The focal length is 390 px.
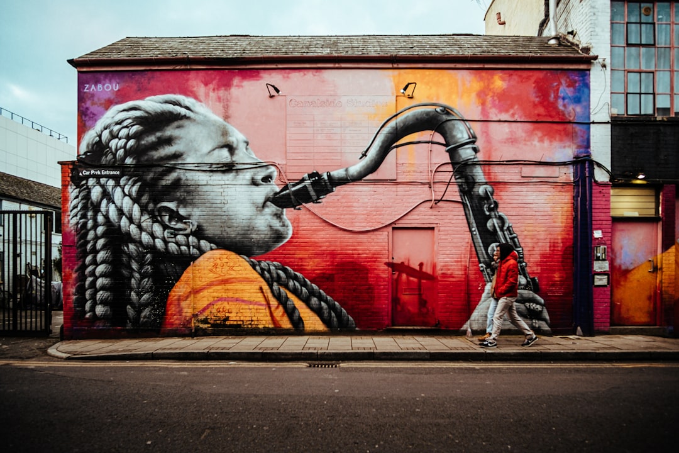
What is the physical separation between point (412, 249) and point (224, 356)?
4.53 m

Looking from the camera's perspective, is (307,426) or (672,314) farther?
(672,314)

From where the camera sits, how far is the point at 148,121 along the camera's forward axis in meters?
9.01

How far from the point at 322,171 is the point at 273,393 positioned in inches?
203

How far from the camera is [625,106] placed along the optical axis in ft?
29.8

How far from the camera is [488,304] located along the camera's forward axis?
344 inches

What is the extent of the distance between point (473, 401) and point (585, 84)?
789cm

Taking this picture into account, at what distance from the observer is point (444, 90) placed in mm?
9039

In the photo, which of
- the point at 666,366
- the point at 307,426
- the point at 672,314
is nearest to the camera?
the point at 307,426

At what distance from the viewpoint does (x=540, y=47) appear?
963 centimetres

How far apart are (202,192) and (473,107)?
6474 mm

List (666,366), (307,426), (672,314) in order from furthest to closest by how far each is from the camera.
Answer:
(672,314), (666,366), (307,426)

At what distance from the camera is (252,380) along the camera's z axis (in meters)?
5.70

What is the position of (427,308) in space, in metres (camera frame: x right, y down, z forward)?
(1.99, 1.84, 8.82)

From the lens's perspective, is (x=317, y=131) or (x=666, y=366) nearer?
(x=666, y=366)

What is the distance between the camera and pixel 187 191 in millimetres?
8914

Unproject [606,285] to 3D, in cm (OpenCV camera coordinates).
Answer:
(592, 130, 870)

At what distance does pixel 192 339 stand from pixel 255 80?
5.97 meters

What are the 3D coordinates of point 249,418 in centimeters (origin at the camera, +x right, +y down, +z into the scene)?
(-98, 210, 428)

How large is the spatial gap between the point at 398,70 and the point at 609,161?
17.0ft

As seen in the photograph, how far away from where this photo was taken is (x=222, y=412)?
14.6 ft

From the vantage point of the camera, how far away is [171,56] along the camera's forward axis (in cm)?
893

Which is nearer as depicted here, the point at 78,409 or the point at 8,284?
the point at 78,409
